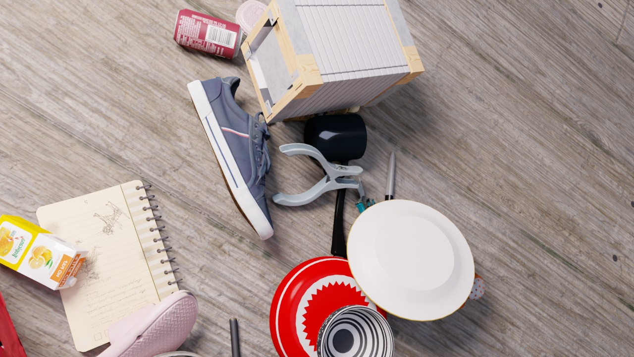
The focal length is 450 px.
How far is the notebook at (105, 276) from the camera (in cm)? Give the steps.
Opposite edges: (65, 200), (107, 343)
Actual span parallel to the image plane: about 22.8 cm
Span in pixels = sqrt((107 - 65)^2 + (343 - 200)^2) = 149 px
Depth = focal length * actual span / span in pixels = 450 * 22.8 / 149 = 68.9 cm
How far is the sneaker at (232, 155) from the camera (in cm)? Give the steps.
Opposite edges: (206, 79), (270, 237)
Actual span parallel to the image plane: about 28.8 cm
Span in pixels = sqrt((270 - 206)^2 + (237 - 79)^2) = 170 px
Depth = focal length * actual span / span in pixels = 450 * 28.8 / 170 = 76.2 cm
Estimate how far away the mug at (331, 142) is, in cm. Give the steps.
Opposite edges: (303, 139), (367, 139)
Actual span parallel to the image plane: about 11.8 cm
Span in pixels = 367 - 303 = 64 px
Depth = focal length * actual span / span in pixels = 450 * 11.8 / 64 = 83.0 cm
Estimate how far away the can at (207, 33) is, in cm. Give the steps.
Opposite edges: (175, 24), (240, 44)
Actual span parallel to the image plane: about 12.3 cm
Span in pixels = sqrt((240 - 175)^2 + (44 - 24)^2) = 68 px
Depth = focal length * actual span / span in pixels = 450 * 12.3 / 68 = 81.4 cm
